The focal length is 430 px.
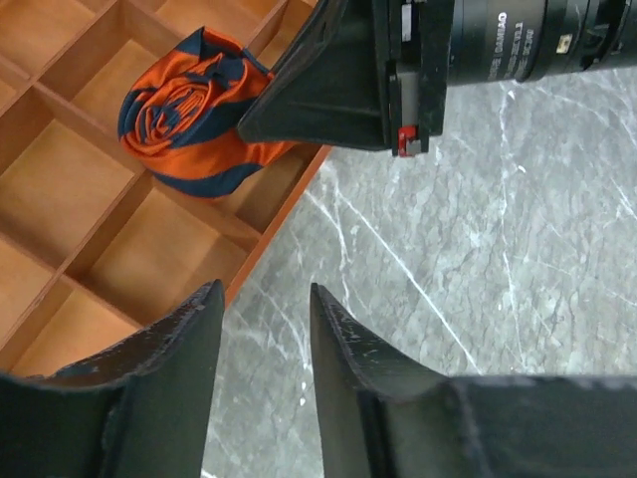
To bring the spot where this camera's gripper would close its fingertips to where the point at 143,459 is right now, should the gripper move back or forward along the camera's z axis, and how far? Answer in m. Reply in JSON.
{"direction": "back", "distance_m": 0.084}

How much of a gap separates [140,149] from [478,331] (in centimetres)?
28.3

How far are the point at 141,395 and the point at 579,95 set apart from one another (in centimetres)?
50.2

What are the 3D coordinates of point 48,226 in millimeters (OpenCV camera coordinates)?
(-178, -8, 268)

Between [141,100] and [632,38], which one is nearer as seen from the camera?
[632,38]

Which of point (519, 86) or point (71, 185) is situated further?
point (519, 86)

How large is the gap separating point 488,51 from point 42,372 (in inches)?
11.46

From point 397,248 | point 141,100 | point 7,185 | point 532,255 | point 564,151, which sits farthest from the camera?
point 564,151

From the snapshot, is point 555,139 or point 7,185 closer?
point 7,185

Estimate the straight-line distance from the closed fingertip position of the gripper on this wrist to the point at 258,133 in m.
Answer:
0.107

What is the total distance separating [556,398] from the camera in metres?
0.035

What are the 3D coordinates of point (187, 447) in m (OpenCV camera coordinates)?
(-0.029, 0.046, 0.092)

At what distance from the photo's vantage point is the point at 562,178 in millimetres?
412

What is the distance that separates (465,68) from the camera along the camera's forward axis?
0.567 feet

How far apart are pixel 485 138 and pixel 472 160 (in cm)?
2.7

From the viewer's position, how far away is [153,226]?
288 millimetres

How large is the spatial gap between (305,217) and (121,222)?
131 mm

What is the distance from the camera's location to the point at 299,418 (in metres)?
0.294

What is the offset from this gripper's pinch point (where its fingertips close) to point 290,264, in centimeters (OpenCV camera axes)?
(-0.3, 0.0, 16.8)

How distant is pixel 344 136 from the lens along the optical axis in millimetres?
220

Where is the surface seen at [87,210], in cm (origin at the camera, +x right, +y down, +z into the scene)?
(-15.7, -1.9, 27.7)

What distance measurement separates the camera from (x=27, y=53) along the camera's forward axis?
0.289 metres

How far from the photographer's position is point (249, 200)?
31.3cm

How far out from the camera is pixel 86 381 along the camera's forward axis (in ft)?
0.203

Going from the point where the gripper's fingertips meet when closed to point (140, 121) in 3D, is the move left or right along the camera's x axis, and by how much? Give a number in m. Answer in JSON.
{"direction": "left", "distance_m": 0.074}

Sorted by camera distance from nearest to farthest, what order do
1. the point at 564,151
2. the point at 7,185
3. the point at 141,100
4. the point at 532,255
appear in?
the point at 141,100 → the point at 7,185 → the point at 532,255 → the point at 564,151

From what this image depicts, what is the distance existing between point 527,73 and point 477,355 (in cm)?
23.4
